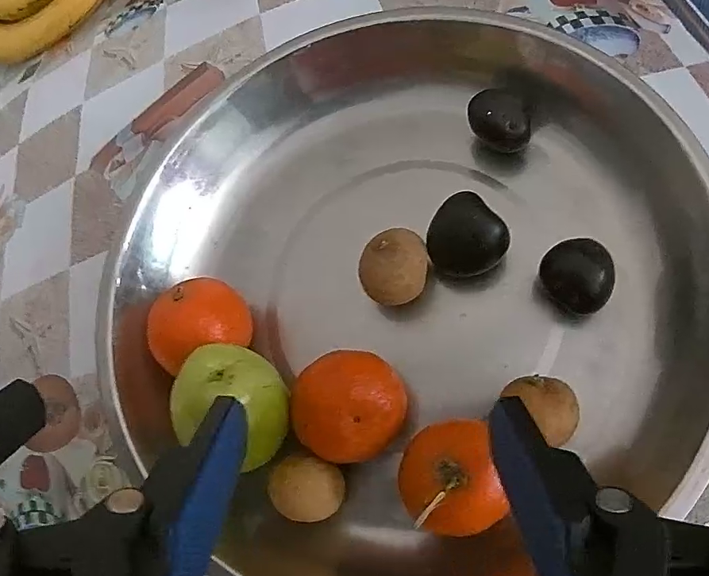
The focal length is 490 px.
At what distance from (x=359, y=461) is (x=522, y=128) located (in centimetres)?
13.6

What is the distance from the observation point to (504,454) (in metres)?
0.099

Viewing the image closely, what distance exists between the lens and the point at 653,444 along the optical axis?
0.427ft

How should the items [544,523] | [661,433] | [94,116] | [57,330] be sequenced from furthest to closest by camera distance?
[94,116], [57,330], [661,433], [544,523]

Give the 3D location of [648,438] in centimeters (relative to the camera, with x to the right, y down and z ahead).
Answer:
(9.6, 5.0, 13.3)

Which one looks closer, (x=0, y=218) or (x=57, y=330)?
(x=57, y=330)

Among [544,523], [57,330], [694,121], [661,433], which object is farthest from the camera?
[57,330]

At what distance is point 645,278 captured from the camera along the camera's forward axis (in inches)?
6.08

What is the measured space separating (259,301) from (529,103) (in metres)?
0.139

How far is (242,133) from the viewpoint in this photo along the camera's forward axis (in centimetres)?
20.5

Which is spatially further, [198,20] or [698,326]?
[198,20]

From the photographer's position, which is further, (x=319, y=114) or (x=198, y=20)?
(x=198, y=20)

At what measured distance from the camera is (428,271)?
182mm

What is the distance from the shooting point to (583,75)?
6.38 inches

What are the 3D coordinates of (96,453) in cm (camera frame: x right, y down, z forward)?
(-11.9, 7.6, 19.2)

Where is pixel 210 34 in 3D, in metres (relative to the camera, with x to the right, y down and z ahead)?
(-0.089, -0.155, 0.260)

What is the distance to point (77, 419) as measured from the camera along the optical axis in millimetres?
201

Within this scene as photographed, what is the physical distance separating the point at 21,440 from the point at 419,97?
8.11 inches

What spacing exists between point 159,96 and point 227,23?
0.062 m

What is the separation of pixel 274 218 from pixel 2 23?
0.374 meters

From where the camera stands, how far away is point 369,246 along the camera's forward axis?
6.63 inches

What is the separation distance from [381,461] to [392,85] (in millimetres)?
157

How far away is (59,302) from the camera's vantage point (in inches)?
8.94
